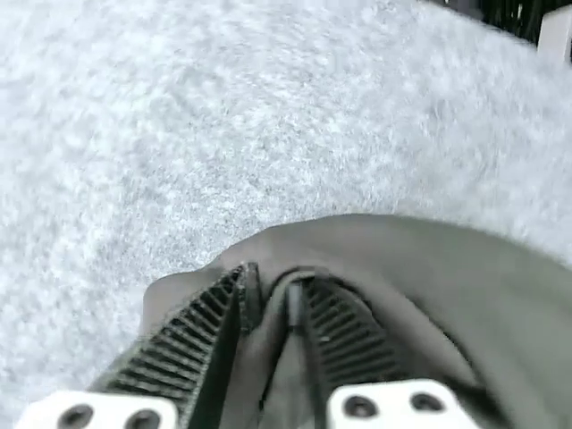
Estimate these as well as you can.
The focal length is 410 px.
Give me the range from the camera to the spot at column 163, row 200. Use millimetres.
212 millimetres from the camera.

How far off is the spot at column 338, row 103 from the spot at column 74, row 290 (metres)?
It's about 0.170 metres.

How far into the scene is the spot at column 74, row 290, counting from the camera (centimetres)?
Somewhere near 19.9 centimetres.

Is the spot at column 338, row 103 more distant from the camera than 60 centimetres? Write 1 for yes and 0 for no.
0

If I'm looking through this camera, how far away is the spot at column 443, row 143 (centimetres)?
Looks like 23.5 centimetres.

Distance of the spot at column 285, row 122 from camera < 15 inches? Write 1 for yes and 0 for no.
1

